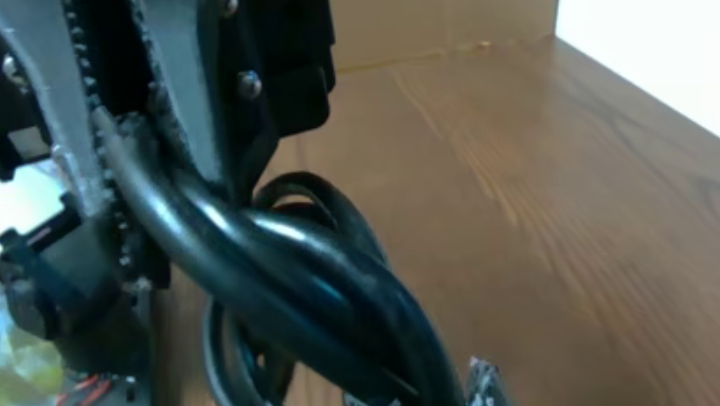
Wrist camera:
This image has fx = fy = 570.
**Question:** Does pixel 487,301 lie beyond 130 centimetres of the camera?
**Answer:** no

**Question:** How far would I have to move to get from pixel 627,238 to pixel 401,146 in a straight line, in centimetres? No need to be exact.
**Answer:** 34 centimetres

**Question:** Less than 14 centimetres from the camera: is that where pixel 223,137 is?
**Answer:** yes

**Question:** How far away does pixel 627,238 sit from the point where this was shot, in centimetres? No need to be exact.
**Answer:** 59 centimetres

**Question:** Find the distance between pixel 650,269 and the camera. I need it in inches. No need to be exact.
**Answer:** 22 inches

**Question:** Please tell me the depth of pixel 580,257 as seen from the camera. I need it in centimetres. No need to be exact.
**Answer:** 58 centimetres

